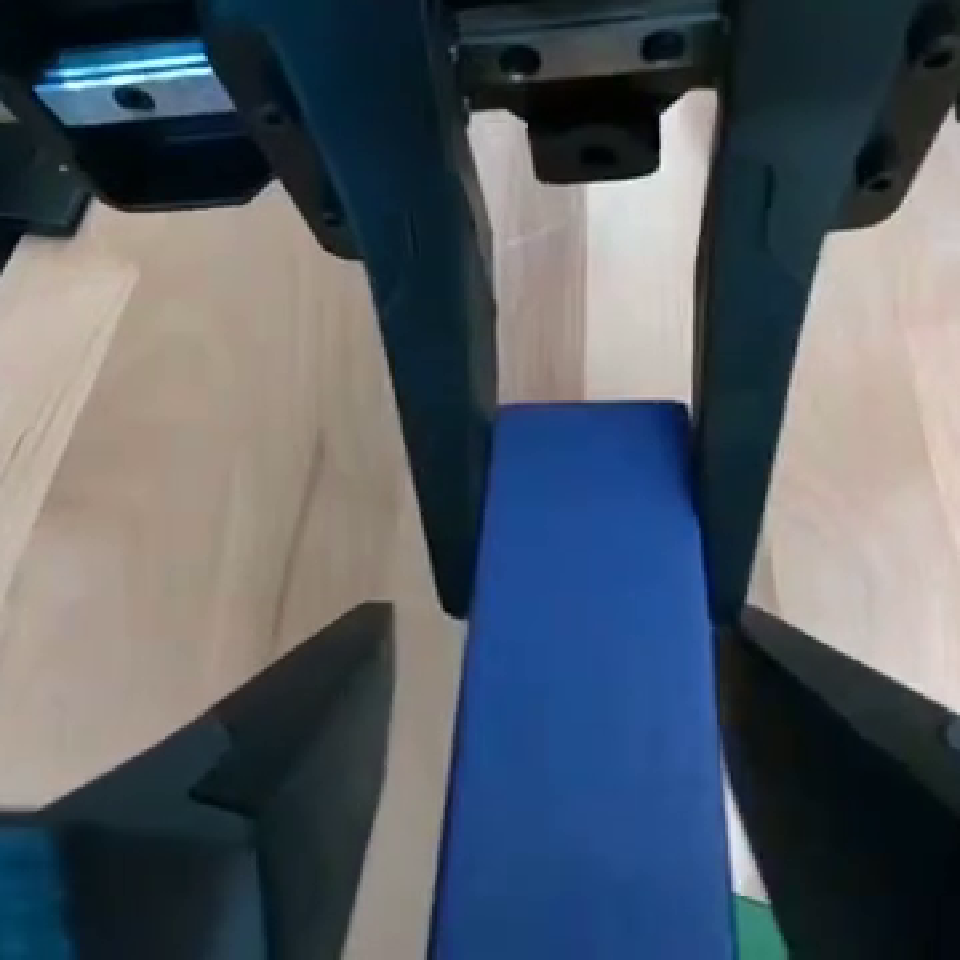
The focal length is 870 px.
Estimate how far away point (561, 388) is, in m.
0.243
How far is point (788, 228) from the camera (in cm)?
9.4
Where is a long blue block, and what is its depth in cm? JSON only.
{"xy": [585, 862], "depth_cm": 6.7}
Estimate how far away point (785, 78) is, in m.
0.091
